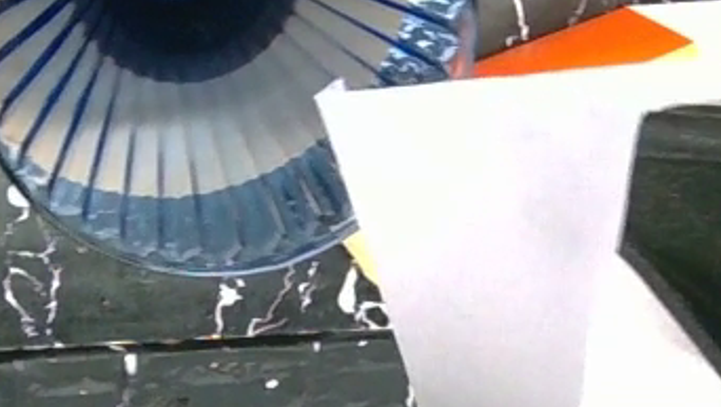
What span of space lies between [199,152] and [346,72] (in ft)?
0.129

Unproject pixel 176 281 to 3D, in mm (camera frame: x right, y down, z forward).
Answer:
(-85, 36, 417)

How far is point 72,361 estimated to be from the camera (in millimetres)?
414

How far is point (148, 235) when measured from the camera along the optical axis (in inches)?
7.61

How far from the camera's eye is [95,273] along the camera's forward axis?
399 millimetres

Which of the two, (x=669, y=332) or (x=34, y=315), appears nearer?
(x=669, y=332)

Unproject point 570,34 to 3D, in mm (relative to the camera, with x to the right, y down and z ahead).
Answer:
(98, -78, 441)

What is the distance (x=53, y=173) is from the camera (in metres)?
0.180

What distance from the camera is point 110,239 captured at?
18.6 centimetres

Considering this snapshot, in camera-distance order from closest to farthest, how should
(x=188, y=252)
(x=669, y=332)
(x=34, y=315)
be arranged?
1. (x=669, y=332)
2. (x=188, y=252)
3. (x=34, y=315)

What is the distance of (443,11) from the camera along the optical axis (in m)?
0.189

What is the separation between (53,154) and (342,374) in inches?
12.74

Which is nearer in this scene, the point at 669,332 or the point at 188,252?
the point at 669,332

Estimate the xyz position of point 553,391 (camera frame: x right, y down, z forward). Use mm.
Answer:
(25, 24, 117)

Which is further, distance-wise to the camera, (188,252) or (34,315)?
(34,315)

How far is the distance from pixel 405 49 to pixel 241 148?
47 mm

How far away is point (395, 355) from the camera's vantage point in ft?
1.621

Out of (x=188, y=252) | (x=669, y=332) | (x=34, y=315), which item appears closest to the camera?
(x=669, y=332)

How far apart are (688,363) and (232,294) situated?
0.962 ft

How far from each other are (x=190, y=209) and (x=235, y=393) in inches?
10.78

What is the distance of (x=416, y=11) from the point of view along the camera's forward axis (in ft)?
0.644

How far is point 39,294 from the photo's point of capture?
392 mm

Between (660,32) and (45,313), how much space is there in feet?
0.999
